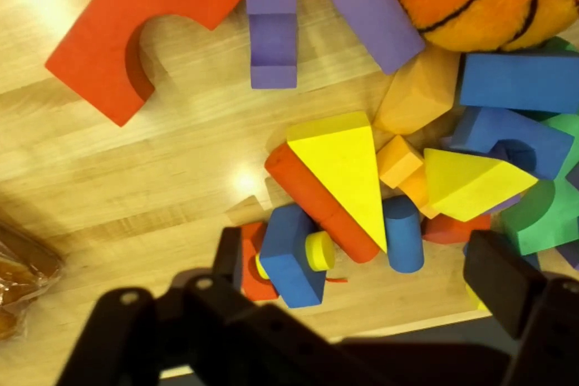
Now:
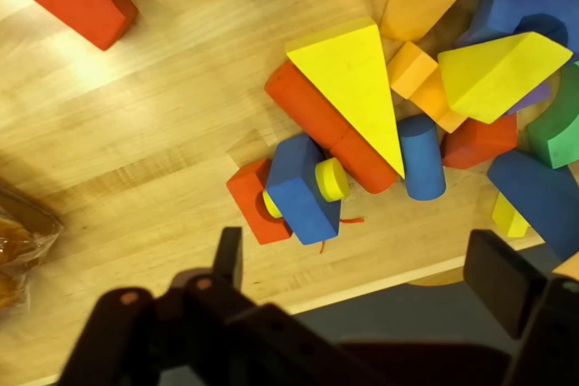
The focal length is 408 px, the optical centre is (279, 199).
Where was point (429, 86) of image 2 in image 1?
[414, 176]
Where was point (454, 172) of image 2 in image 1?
[432, 246]
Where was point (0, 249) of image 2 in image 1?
[5, 289]
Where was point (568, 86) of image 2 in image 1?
[537, 187]
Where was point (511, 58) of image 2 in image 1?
[485, 176]
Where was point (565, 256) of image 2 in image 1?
hidden
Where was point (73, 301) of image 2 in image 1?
[65, 329]
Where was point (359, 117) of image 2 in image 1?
[349, 200]
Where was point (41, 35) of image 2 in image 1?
[63, 101]
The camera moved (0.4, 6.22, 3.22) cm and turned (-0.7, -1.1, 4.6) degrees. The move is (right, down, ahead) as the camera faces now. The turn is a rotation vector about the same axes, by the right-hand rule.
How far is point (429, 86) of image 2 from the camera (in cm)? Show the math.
Match in image 1: (414, 176)
Lens distortion: small
Corrected for the turn = (414, 176) rotated by (0.7, 1.1, -4.6) degrees = (420, 160)
Shift in y = 160 - 86 = 74 px
Pixels from centre = 160 - 199 = -39 px
Depth = (focal length * move down - pixels from centre * move ahead) / shift = (408 * 6.22 - (-39) * 3.22) / 74 = (2537.76 - (-125.58)) / 74 = 2663.34 / 74 = 36.0 cm
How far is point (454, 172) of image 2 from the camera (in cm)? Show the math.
Match in image 1: (432, 246)
Lens distortion: small
Corrected for the turn = (432, 246) rotated by (0.7, 1.1, -4.6) degrees = (444, 228)
Shift in y = 228 - 172 = 56 px
Pixels from centre = 228 - 199 = 29 px
Depth = (focal length * move down - pixels from centre * move ahead) / shift = (408 * 6.22 - 29 * 3.22) / 56 = (2537.76 - 93.38) / 56 = 2444.38 / 56 = 43.6 cm
